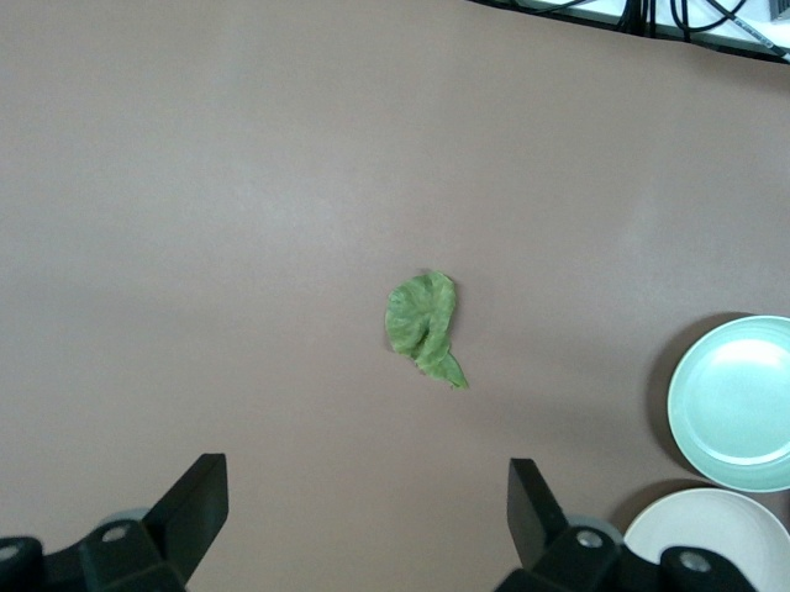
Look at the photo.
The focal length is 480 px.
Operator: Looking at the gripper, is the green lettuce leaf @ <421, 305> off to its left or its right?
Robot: The answer is right.
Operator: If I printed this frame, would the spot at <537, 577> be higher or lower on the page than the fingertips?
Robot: In the frame, the spot at <537, 577> appears lower than the fingertips.
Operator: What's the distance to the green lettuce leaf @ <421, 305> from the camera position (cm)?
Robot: Depth: 56.0 centimeters.
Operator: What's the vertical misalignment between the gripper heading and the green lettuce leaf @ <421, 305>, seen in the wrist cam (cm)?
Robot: I'd say 2.3 centimeters up.
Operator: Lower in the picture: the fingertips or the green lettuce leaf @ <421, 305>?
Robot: In the picture, the fingertips appear lower than the green lettuce leaf @ <421, 305>.
